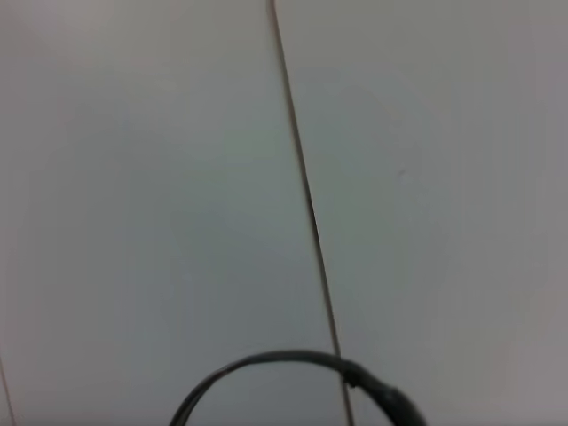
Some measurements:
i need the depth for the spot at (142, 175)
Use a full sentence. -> Judging by eye, the spot at (142, 175) is 0.527 meters from the camera.
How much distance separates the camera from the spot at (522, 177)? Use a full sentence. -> Relative to the camera, the spot at (522, 177) sits at a depth of 0.413 meters.
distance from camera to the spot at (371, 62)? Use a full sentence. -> The spot at (371, 62) appears at a camera distance of 0.434 meters.
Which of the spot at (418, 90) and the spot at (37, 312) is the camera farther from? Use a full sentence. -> Of the spot at (418, 90) and the spot at (37, 312), the camera is farther from the spot at (37, 312).
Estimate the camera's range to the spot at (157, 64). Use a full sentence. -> The range from the camera to the spot at (157, 64) is 0.508 meters.
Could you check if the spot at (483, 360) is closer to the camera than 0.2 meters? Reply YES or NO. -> NO
